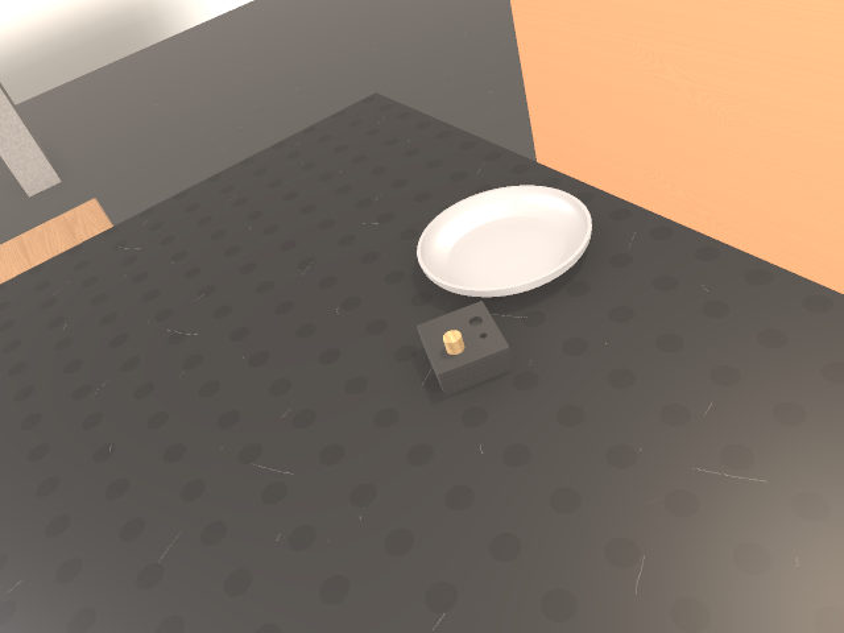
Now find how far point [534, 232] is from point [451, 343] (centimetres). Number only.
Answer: 19.4
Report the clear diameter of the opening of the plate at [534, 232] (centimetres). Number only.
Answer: 15.7
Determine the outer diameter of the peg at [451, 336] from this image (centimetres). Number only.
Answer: 1.5
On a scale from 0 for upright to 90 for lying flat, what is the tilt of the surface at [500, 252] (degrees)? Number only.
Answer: 90
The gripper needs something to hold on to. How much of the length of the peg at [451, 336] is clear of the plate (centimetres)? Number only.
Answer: 1.3
